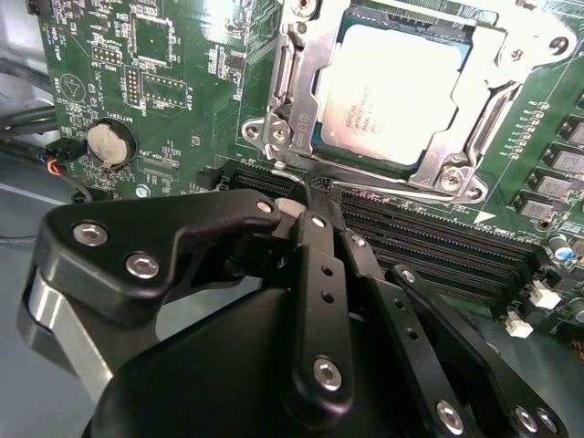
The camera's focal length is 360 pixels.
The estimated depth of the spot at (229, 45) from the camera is 13.5 cm.
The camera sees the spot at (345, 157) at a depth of 14.8 cm.
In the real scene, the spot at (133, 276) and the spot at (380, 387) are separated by 5.4 cm, point to point.
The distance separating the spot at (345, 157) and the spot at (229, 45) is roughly 6.2 cm.
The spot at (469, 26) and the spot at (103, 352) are 13.1 cm apart.
